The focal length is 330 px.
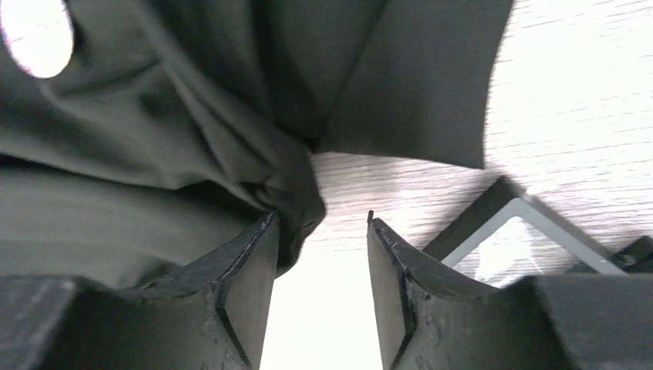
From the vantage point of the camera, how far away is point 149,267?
0.669ft

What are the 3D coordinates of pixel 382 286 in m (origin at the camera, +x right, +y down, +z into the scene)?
(0.018, 0.033, 0.110)

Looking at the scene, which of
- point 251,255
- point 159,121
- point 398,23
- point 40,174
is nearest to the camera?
point 251,255

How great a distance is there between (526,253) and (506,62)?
91mm

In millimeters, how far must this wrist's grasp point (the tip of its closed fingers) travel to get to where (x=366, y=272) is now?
59

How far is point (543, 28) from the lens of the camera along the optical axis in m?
0.123

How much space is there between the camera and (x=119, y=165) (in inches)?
6.53

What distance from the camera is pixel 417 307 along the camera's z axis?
69mm

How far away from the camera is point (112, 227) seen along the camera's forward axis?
182 mm

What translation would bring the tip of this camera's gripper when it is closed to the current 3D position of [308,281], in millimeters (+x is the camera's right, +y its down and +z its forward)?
(-9, 41, 53)

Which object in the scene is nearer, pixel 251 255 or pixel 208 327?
pixel 208 327

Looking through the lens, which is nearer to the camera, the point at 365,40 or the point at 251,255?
the point at 251,255

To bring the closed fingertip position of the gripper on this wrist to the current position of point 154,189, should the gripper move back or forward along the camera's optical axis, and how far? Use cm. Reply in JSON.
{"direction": "forward", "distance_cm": 2.2}

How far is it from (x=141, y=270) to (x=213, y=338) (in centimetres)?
17.0

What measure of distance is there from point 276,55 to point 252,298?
3.82 inches

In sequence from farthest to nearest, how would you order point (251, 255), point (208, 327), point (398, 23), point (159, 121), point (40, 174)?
point (40, 174), point (159, 121), point (398, 23), point (251, 255), point (208, 327)

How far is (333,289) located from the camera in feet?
0.662

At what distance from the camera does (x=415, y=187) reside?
6.36 inches

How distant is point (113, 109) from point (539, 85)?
7.28 inches

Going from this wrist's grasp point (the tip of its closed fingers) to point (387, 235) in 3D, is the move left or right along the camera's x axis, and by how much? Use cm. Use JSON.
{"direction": "right", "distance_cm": 2.4}

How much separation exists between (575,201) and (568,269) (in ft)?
0.118

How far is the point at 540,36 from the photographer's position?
124mm

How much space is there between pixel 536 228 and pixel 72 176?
23.3 centimetres

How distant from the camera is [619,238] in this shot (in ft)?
0.504

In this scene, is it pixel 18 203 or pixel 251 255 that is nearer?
pixel 251 255

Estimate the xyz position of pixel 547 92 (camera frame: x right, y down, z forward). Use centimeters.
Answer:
(8.8, -3.7, 13.2)

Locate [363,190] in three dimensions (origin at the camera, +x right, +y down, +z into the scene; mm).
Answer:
(18, 2, 168)
